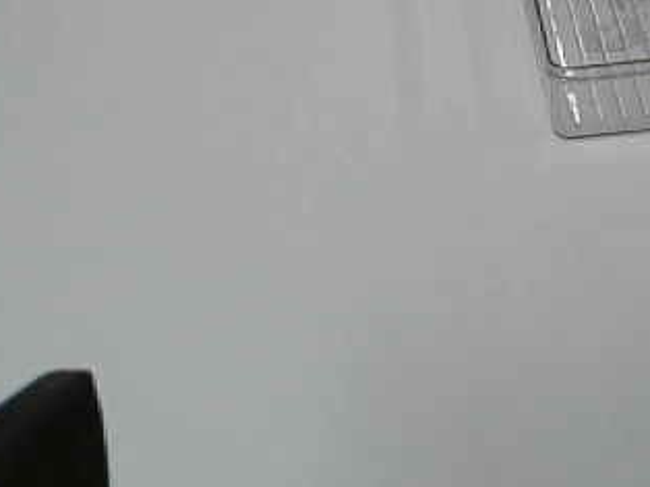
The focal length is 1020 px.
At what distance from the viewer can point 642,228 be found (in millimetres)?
428

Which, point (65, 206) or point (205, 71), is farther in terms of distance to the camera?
point (205, 71)

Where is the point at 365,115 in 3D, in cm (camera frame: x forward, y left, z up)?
(48.8, -1.9, 6.2)

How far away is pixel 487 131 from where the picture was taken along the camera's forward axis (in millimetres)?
472

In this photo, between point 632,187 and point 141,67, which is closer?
point 632,187

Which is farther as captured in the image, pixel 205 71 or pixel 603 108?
pixel 205 71

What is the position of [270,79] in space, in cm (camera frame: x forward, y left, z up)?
(51.0, 2.7, 8.2)

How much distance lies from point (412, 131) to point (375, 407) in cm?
14.3

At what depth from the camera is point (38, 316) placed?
0.443 meters

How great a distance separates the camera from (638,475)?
14.34 inches

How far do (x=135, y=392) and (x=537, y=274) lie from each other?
167 mm

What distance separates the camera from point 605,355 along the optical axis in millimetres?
394

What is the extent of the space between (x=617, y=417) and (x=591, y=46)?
8.03 inches

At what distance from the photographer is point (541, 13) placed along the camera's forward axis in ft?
1.546

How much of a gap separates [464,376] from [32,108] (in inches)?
10.21

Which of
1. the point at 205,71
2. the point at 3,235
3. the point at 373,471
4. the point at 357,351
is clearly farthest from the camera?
the point at 205,71

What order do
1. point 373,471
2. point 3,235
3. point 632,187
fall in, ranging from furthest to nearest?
point 3,235
point 632,187
point 373,471

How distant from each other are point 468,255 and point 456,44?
0.434ft

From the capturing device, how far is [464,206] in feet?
1.468

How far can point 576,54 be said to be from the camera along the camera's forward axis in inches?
19.55

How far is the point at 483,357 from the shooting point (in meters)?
0.401

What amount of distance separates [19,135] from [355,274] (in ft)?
0.613

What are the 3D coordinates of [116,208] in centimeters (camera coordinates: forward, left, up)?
(47.3, 9.3, 1.6)
